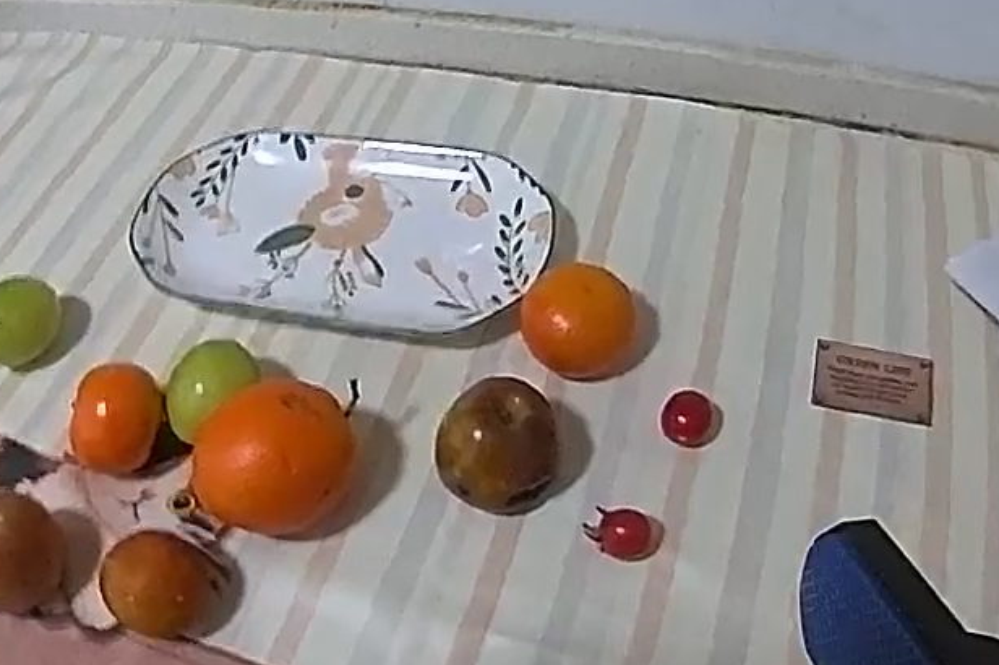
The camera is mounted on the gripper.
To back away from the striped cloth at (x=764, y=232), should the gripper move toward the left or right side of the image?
left
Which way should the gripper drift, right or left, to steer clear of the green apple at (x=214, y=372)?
right
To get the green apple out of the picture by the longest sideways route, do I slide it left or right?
right
